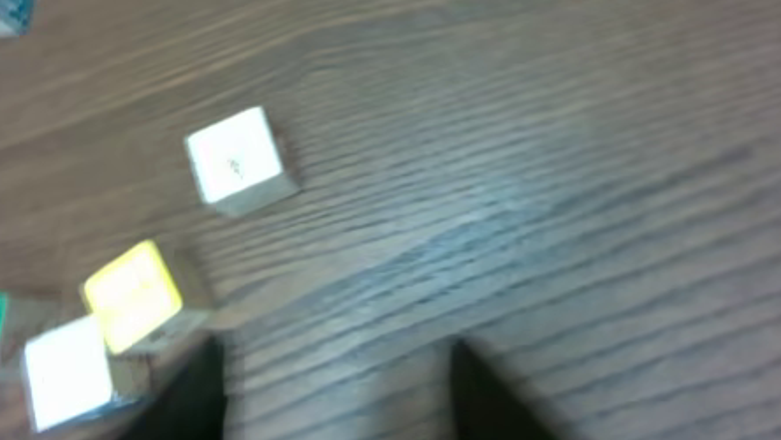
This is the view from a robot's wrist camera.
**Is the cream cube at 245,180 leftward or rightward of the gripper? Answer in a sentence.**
To line up with the cream cube at 245,180, the gripper must shift left.

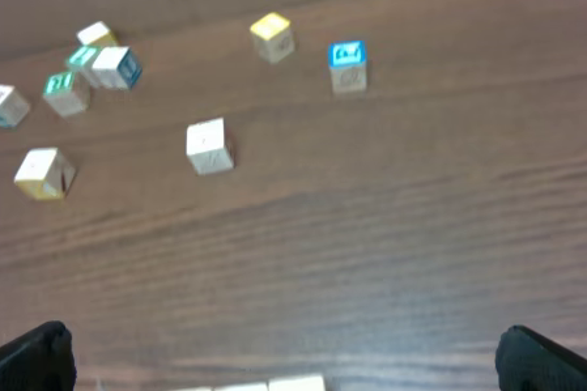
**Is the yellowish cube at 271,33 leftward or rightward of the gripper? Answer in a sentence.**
To line up with the yellowish cube at 271,33, the gripper must shift left.

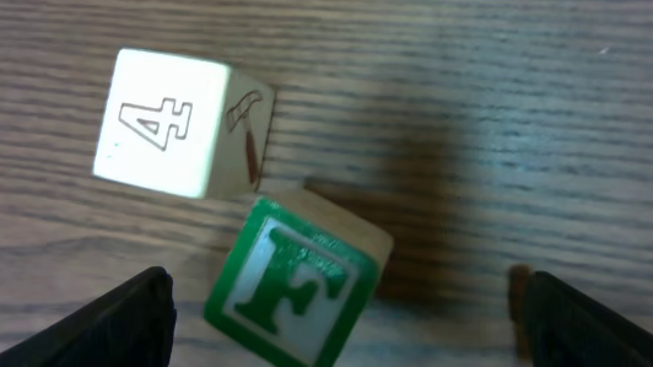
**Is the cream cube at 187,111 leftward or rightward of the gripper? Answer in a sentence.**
To line up with the cream cube at 187,111, the gripper must shift left.

